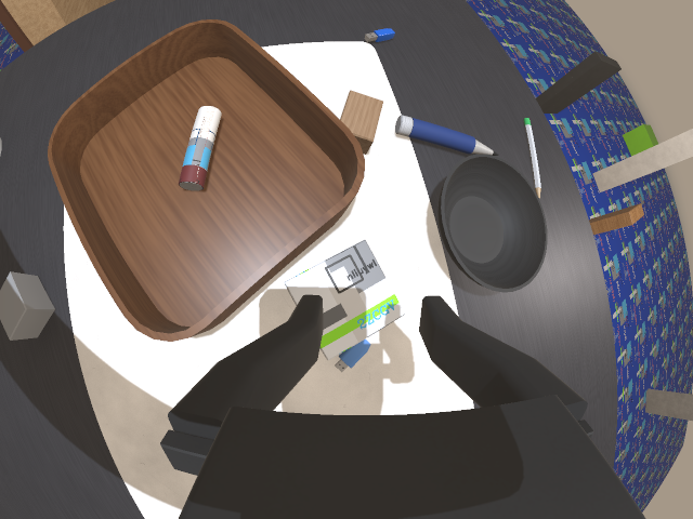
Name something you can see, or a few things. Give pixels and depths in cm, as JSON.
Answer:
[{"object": "plug", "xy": [352, 355], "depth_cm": 21.7}, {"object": "bowl", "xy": [493, 223], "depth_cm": 26.4}, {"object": "cube", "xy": [24, 306], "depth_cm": 13.5}, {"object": "battery", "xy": [199, 148], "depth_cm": 19.9}, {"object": "box", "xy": [349, 297], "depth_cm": 20.9}, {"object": "block", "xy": [362, 118], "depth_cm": 22.7}]

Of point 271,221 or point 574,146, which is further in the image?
point 574,146

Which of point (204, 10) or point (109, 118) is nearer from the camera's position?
point (109, 118)

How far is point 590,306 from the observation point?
292mm

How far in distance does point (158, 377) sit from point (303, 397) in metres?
0.119

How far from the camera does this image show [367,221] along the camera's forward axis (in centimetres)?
24.2

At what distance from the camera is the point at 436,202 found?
260 millimetres

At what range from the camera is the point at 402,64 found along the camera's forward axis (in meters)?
0.279

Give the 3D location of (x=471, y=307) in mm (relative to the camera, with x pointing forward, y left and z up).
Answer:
(253, -114, -44)

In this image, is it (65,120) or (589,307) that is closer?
(65,120)

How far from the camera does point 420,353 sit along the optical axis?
0.236 m

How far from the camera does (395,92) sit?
270 millimetres

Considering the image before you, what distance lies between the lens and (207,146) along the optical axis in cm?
20.4

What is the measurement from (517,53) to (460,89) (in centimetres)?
213.6

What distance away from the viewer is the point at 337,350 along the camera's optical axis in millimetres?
202

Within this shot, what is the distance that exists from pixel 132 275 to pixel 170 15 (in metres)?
0.321

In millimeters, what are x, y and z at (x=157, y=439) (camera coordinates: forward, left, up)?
(181, 158, -151)

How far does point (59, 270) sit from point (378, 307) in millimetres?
288
